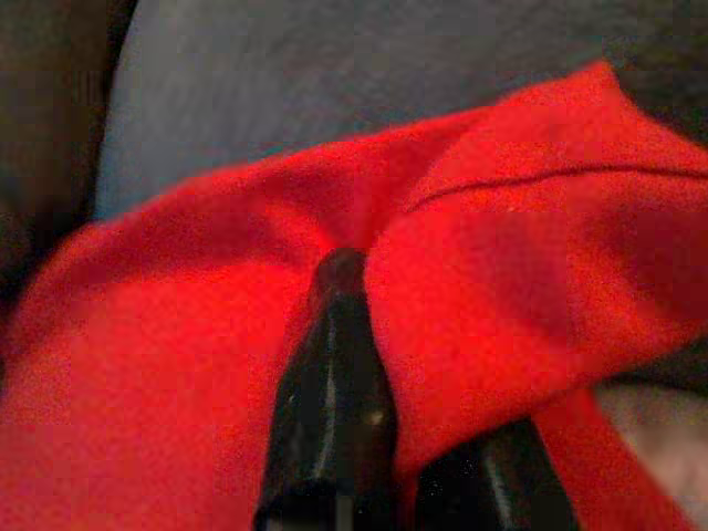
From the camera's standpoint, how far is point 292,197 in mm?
107

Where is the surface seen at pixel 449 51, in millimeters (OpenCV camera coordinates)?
(19, -41, 86)

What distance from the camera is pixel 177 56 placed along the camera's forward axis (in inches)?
5.79

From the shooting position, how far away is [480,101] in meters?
0.078

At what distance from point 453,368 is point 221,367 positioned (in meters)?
0.064

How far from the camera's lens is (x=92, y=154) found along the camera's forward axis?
20.3 centimetres

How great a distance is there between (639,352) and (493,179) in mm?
30

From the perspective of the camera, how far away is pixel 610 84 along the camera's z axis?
2.63 inches

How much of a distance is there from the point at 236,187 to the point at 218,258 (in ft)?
0.064

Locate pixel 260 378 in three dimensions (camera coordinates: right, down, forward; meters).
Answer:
(-0.020, 0.026, 0.097)

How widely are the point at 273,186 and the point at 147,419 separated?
0.061 m

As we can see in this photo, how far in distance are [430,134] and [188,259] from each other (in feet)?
0.232

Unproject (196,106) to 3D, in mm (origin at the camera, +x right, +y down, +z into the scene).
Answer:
(-48, -47, 136)

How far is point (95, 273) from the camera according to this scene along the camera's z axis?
12.8 cm

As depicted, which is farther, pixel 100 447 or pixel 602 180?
pixel 100 447

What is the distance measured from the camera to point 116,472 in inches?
3.82

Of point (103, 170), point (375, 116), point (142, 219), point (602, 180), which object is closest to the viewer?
point (602, 180)

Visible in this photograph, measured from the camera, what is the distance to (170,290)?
0.117 metres

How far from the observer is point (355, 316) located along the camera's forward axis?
0.062 meters

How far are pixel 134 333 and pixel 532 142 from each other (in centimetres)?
10.3

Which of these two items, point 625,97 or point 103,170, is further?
point 103,170

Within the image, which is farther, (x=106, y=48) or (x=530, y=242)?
(x=106, y=48)

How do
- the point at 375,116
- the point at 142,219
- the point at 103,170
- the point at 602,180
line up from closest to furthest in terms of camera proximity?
1. the point at 602,180
2. the point at 375,116
3. the point at 142,219
4. the point at 103,170
